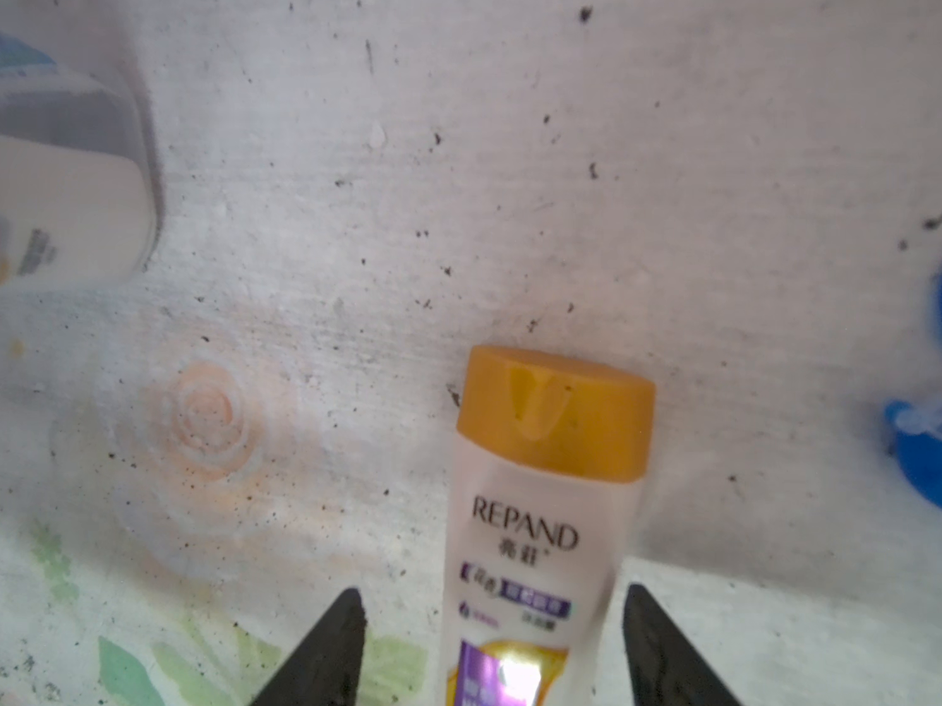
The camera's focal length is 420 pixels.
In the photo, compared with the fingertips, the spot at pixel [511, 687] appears lower.
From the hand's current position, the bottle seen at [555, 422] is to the right.
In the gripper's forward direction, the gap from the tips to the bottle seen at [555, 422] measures 1.2 cm.
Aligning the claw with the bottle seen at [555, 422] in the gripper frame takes 1.3 cm to the right and 3.7 cm up.
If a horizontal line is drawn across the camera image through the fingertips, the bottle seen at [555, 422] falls above it.
